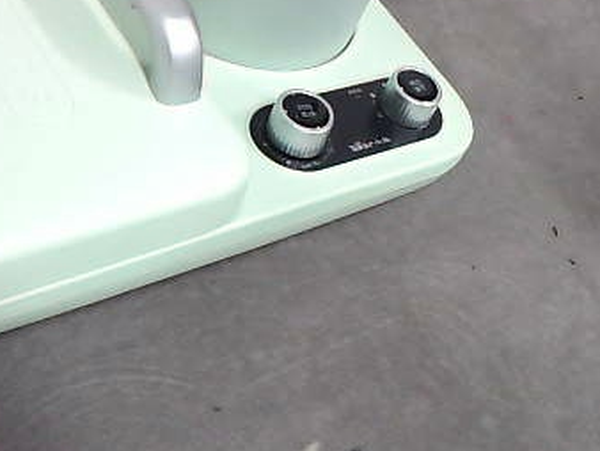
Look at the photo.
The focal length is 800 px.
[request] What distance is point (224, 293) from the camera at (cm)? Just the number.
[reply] 43.7
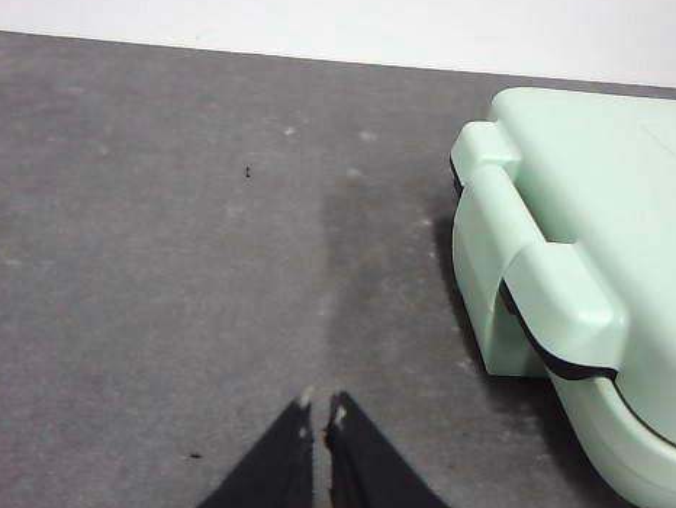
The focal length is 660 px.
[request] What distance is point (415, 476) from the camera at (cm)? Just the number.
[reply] 9.0
